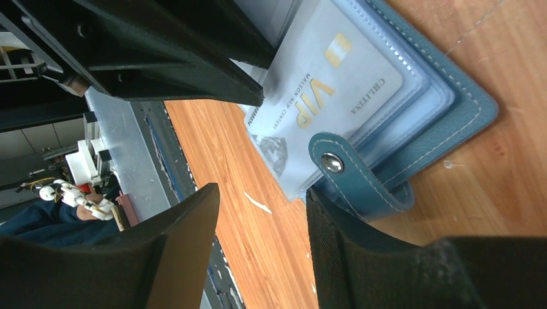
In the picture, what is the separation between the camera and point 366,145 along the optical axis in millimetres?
112

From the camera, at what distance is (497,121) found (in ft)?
0.28

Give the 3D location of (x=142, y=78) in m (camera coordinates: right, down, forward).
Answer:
(-0.067, -0.039, 0.144)

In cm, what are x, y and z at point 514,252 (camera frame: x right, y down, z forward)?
(2.8, 1.2, 3.2)

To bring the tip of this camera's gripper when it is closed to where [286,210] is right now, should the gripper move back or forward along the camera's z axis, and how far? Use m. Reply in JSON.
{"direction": "forward", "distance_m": 0.037}

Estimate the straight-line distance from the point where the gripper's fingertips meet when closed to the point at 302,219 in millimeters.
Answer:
43

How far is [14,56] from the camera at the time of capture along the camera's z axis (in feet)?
12.44

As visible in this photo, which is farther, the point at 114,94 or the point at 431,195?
the point at 114,94

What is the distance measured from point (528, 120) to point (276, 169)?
110 millimetres

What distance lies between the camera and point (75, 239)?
0.95 m

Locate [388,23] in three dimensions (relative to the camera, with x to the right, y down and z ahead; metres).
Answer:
(0.040, -0.044, 0.094)

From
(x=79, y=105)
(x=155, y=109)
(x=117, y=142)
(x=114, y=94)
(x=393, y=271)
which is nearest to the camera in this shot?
(x=393, y=271)

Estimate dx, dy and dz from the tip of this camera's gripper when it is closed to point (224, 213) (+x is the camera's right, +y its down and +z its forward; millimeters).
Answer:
(-39, 39, 117)

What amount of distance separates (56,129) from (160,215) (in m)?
4.57

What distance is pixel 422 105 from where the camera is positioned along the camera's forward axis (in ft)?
0.30

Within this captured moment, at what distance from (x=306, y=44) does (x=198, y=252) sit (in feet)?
0.32

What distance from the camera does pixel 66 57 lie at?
0.12 metres

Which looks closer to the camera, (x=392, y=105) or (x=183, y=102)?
(x=392, y=105)

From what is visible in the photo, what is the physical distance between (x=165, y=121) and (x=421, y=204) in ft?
0.93

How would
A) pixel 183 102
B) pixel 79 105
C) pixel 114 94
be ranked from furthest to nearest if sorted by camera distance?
pixel 79 105 > pixel 183 102 > pixel 114 94

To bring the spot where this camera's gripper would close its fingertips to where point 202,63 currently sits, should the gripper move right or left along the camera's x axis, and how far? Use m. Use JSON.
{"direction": "left", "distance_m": 0.023}

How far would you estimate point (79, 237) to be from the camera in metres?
0.96

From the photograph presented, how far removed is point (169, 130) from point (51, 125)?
4.32m

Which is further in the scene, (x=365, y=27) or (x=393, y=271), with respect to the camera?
(x=365, y=27)

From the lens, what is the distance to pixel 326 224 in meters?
0.09

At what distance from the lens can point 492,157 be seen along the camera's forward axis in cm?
8.8

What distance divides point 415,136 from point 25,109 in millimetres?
4791
